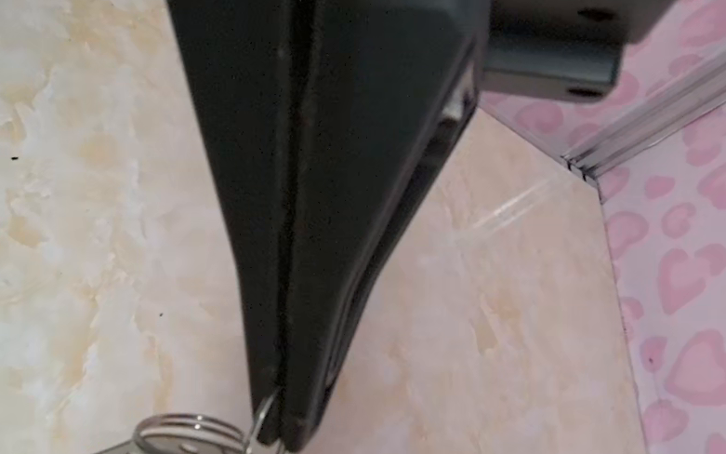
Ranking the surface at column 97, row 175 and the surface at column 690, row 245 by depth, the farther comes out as the surface at column 690, row 245.
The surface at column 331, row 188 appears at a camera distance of 9.6 cm.
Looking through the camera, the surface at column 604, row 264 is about 75.1 cm away.
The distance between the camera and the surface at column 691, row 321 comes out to 69.2 cm.
